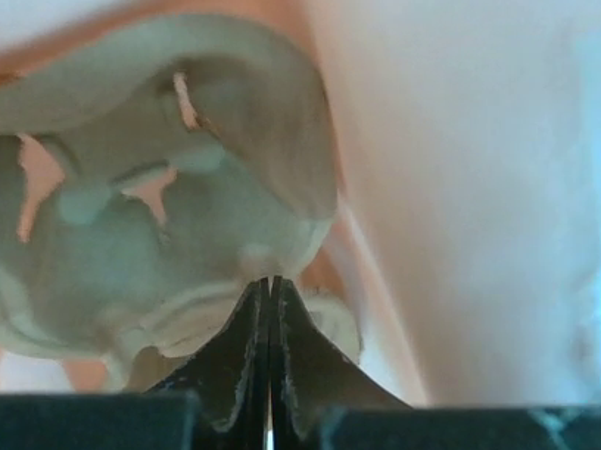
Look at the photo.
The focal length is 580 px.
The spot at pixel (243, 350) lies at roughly 9 cm from the camera.
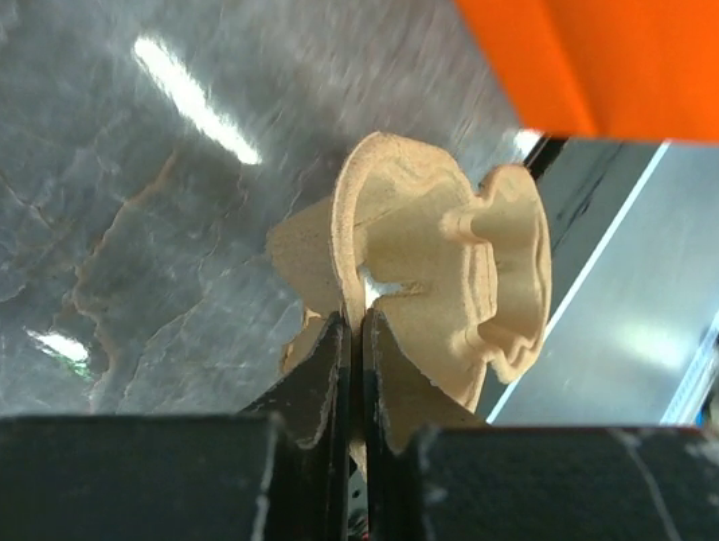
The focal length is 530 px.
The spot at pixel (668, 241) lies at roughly 59 cm from the camera.
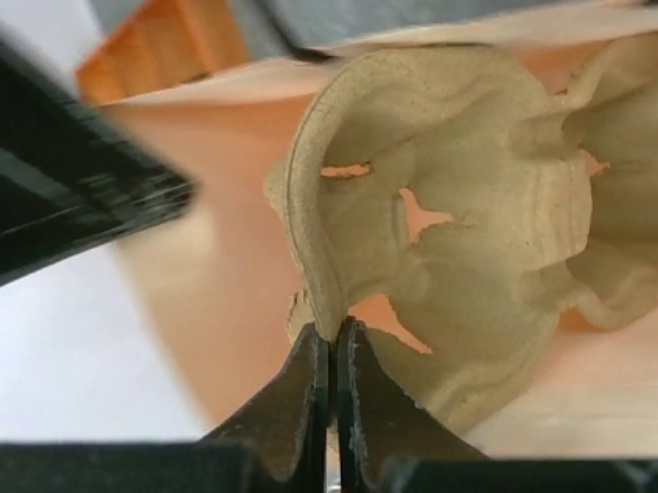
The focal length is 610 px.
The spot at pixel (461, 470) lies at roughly 3 cm from the camera.
